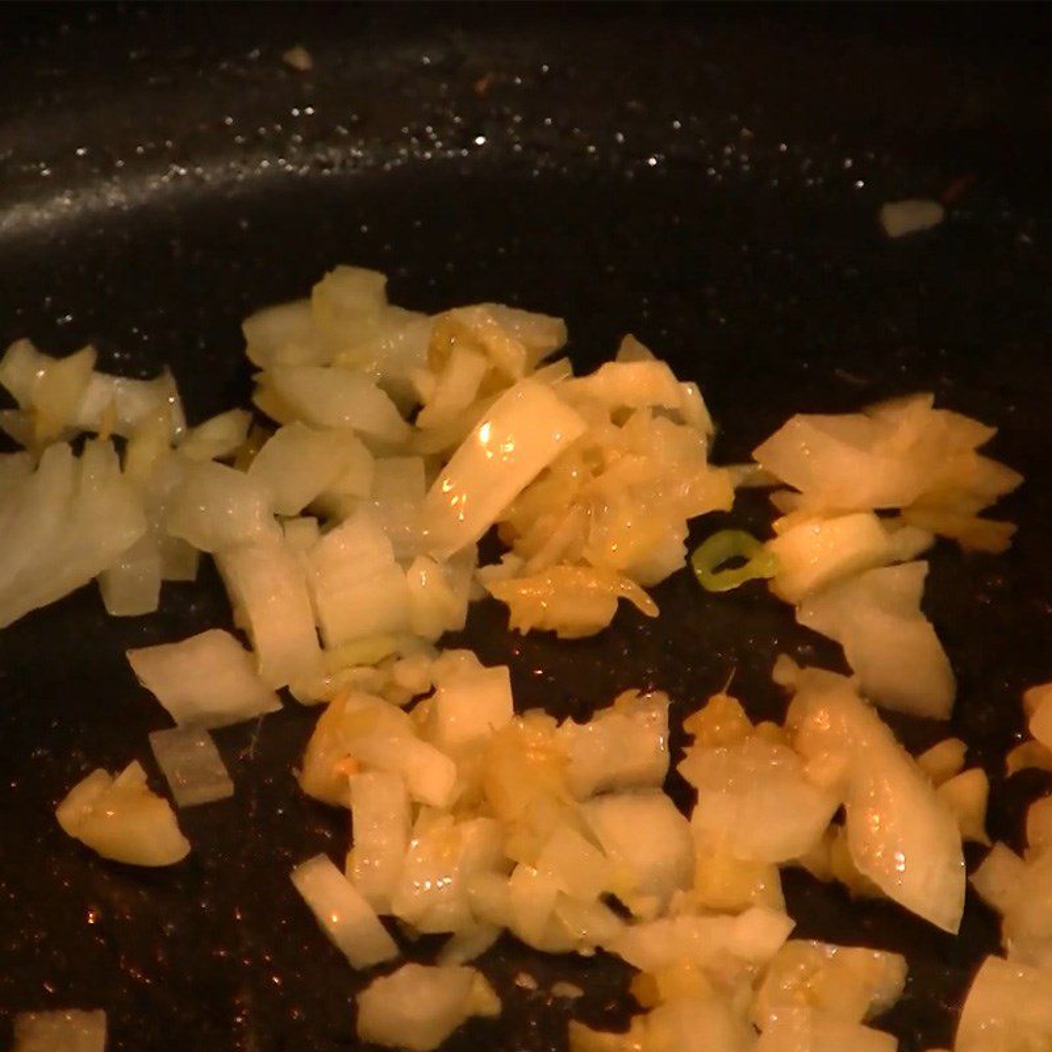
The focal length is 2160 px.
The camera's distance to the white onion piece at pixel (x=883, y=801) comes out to 0.172 meters.
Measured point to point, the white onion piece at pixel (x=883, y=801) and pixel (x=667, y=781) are 0.018 meters apart.
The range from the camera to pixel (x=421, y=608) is 0.187 meters.
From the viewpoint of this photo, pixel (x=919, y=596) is 0.191 meters away.
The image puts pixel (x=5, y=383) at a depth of 0.200 meters.
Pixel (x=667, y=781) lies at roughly 0.179 meters from the camera.
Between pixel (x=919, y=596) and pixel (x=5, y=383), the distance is 0.086 meters.
